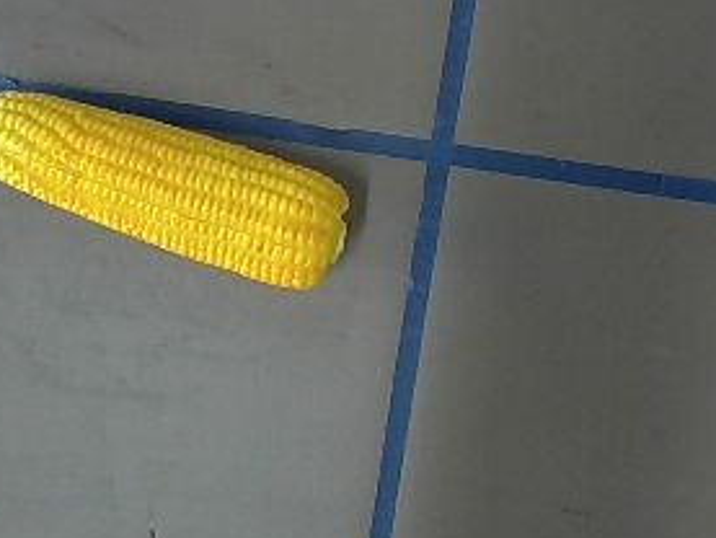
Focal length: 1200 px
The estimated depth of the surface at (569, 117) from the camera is 518 millimeters.
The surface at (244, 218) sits 484 millimeters from the camera.
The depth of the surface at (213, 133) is 527 millimeters.
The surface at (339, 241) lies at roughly 498 millimeters from the camera.
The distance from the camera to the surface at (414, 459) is 543 millimeters.
